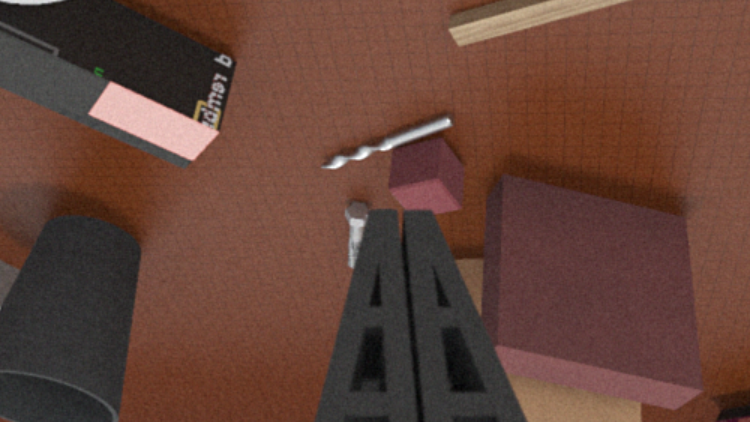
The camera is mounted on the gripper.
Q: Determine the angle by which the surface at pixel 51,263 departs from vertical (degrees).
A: 7°
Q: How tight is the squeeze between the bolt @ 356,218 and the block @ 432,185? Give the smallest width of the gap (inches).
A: 1.4 in
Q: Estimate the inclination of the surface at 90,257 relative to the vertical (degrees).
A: 7°
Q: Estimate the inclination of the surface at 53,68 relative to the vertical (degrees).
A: 90°
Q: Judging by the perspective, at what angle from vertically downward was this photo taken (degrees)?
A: 57°
